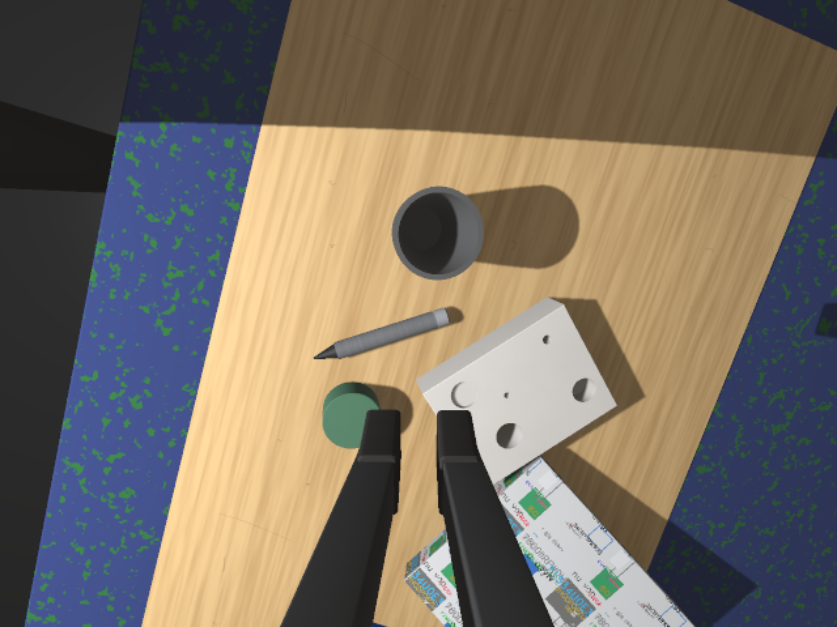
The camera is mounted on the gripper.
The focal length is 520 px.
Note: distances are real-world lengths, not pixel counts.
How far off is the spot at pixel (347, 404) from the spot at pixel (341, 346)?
About 0.04 metres
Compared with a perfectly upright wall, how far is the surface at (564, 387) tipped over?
About 90 degrees
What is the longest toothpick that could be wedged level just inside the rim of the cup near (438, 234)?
About 0.05 metres
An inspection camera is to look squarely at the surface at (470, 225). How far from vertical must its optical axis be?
About 84 degrees
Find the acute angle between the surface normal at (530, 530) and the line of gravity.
About 17 degrees
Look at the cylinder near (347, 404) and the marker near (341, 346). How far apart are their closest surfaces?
About 0.02 metres
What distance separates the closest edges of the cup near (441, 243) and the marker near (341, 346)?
About 0.04 metres
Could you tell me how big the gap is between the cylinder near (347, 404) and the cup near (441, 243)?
About 0.10 metres
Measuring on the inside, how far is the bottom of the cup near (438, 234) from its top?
About 0.07 metres
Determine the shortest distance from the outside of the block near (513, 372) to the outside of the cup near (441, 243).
About 0.07 metres
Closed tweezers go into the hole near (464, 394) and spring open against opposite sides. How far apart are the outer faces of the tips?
About 0.02 metres
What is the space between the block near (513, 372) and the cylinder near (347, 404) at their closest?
About 0.03 metres
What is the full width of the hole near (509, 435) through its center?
About 0.02 metres
